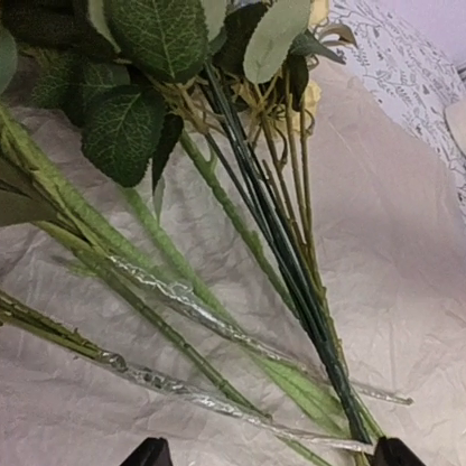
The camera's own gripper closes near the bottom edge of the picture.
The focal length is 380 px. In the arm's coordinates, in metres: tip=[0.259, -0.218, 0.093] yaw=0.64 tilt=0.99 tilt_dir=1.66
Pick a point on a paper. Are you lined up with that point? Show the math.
Paper: at (24, 426)
Going straight down, the gripper lands at: (157, 430)
Gap right in the image: about -0.059 m
Gap up in the image: about -0.002 m
Image right, in the arm's axes = (cos(yaw), sin(yaw)) = (cos(0.64), sin(0.64)) = (0.802, 0.597)
Image up, in the arm's axes = (-sin(yaw), cos(yaw)) = (-0.597, 0.802)
Move = gap right * image right + gap up * image up = -0.059 * (0.802, 0.597) + (-0.002) * (-0.597, 0.802) = (-0.046, -0.037) m
Goal = tip + move = (0.259, -0.218) + (-0.046, -0.037) = (0.213, -0.255) m
Length of the move = sqrt((-0.046)^2 + (-0.037)^2) = 0.059 m
Lined up (within 0.02 m)? 0.059 >= 0.02, so no
